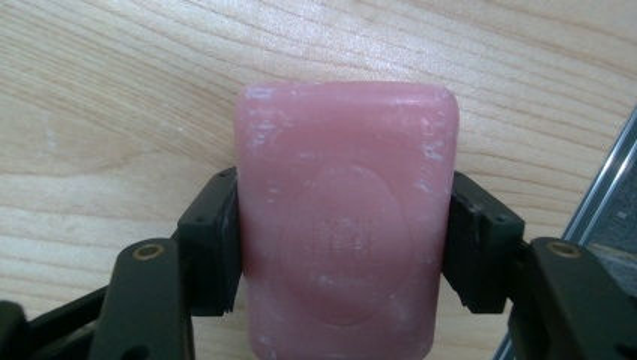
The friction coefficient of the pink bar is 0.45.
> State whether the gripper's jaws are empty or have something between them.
The jaws have a pink bar between them.
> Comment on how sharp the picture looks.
The picture is slightly soft and grainy, but the main shapes are clear.
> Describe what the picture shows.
A pink bar of soap sits between two black gripper jaws above a light wood-grain surface, with part of a metal-edged object at the right.
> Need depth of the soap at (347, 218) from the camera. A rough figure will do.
7 cm
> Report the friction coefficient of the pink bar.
The friction coefficient of the pink bar is 0.45.
